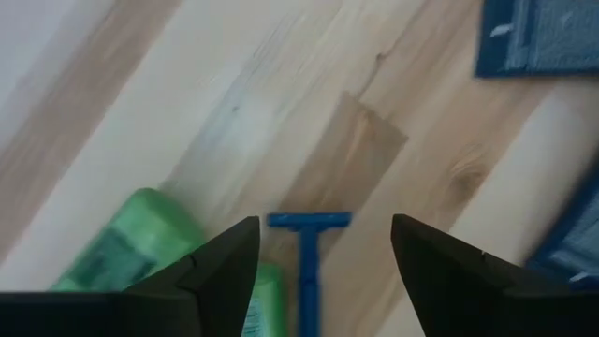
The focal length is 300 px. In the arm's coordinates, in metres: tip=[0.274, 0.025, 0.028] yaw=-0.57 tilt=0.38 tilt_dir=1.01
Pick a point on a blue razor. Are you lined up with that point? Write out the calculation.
Blue razor: pixel (307, 257)
Spot straight below the gripper: (323, 213)
Gap right in the image: about -0.008 m
Gap up in the image: about -0.021 m
Image right, in the arm's axes = (cos(yaw), sin(yaw)) = (cos(-0.57), sin(-0.57)) = (0.842, -0.540)
Image up, in the arm's axes = (-sin(yaw), cos(yaw)) = (0.540, 0.842)
Move = gap right * image right + gap up * image up = -0.008 * (0.842, -0.540) + (-0.021) * (0.540, 0.842) = (-0.018, -0.013) m
New position = tip + move = (0.274, 0.025) + (-0.018, -0.013) = (0.256, 0.012) m
Length of the move = sqrt((-0.018)^2 + (-0.013)^2) = 0.022 m
Lined up (within 0.02 m)? 0.022 >= 0.02, so no
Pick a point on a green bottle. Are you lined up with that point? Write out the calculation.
Green bottle: pixel (123, 248)
Spot straight below the gripper: (323, 213)
Gap right in the image: about -0.085 m
Gap up in the image: about -0.012 m
Image right, in the arm's axes = (cos(yaw), sin(yaw)) = (cos(-0.57), sin(-0.57)) = (0.842, -0.540)
Image up, in the arm's axes = (-sin(yaw), cos(yaw)) = (0.540, 0.842)
Move = gap right * image right + gap up * image up = -0.085 * (0.842, -0.540) + (-0.012) * (0.540, 0.842) = (-0.078, 0.036) m
New position = tip + move = (0.274, 0.025) + (-0.078, 0.036) = (0.196, 0.061) m
Length of the move = sqrt((-0.078)^2 + 0.036^2) = 0.086 m
Lined up (within 0.02 m)? 0.086 >= 0.02, so no
